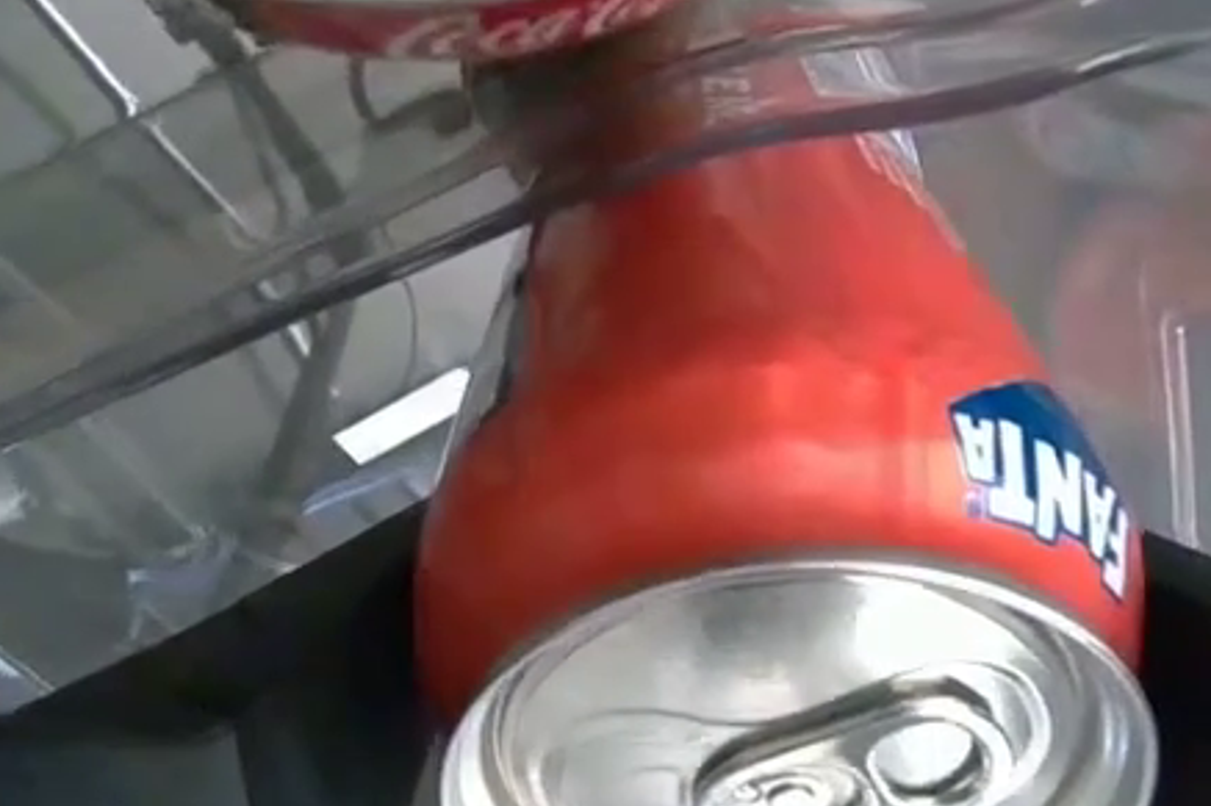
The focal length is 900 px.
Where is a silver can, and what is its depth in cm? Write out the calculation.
Pixel: (852, 704)
Edges: (472, 706), (1145, 706)
Size in pixels = 1145 − 472 = 673 px
True size ≈ 5.0 cm
Distance = focal length × true size ÷ size in pixels = 900 × 5.0 ÷ 673 = 6.7 cm
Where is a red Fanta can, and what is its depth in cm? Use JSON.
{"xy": [782, 566], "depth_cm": 5.9}
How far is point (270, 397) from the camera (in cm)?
18.9
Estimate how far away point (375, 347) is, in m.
0.187
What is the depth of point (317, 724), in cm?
6.6
